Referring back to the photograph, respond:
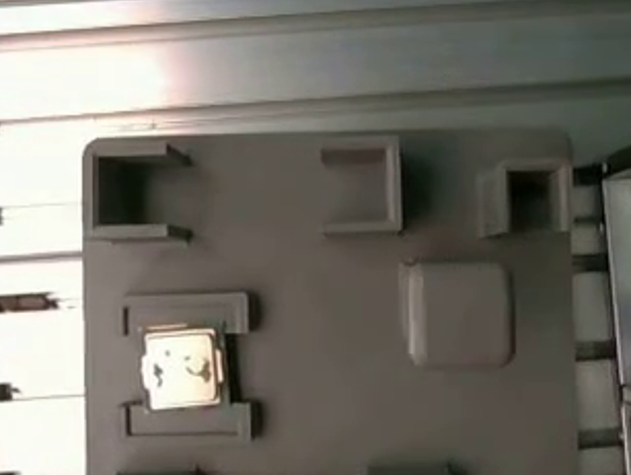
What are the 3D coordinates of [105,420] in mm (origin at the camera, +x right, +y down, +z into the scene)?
(-93, 81, 366)

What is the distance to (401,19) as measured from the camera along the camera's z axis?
373 millimetres

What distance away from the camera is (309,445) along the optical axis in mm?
362

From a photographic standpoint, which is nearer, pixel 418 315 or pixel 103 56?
pixel 418 315

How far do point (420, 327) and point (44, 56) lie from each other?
24.4cm

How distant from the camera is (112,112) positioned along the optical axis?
0.378 metres

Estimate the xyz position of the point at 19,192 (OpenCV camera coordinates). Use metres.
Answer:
(-0.135, -0.021, 0.378)

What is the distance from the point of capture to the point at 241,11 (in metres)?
0.376

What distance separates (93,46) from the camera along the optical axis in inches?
14.92

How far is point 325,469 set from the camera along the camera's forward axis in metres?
0.361

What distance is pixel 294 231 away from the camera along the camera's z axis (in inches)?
14.36

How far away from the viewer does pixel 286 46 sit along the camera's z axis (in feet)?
1.229

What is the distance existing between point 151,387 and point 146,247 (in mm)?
62

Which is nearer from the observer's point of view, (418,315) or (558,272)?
(418,315)

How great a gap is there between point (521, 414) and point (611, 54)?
0.558ft

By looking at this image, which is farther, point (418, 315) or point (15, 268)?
point (15, 268)

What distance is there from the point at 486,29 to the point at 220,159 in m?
0.135

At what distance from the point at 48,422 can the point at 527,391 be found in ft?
0.710

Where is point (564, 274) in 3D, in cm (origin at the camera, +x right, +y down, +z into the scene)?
(11.2, 1.7, 36.0)

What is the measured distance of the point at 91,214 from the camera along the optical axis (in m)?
0.330

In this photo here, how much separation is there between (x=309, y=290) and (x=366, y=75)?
0.102m
